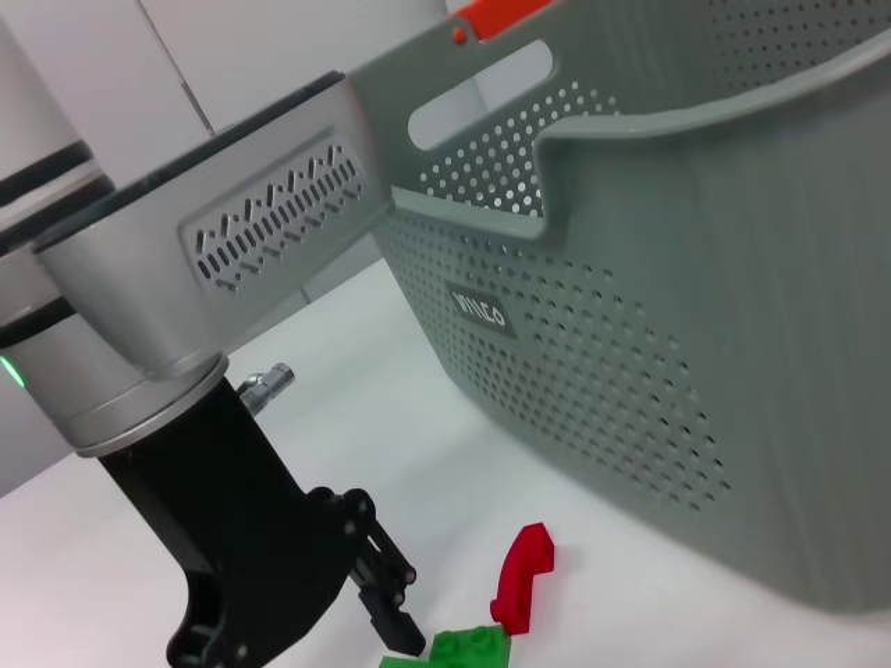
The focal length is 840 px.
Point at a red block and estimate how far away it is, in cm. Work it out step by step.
Location: (531, 557)
Edges: (504, 626), (544, 527)
Size in pixels = √((544 − 504)² + (626 − 527)²) = 107 px
Real size ≈ 4.6 cm
Distance from the camera = focal length × real size / size in pixels = 840 × 4.6 / 107 = 36.1 cm
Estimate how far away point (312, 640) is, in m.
0.404
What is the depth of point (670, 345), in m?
0.266
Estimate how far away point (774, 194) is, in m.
0.206
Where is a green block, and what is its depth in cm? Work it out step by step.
Location: (483, 646)
Edges: (433, 646), (510, 646)
Size in pixels = 510 − 433 = 77 px
Real size ≈ 3.2 cm
Distance from the camera = focal length × real size / size in pixels = 840 × 3.2 / 77 = 34.9 cm
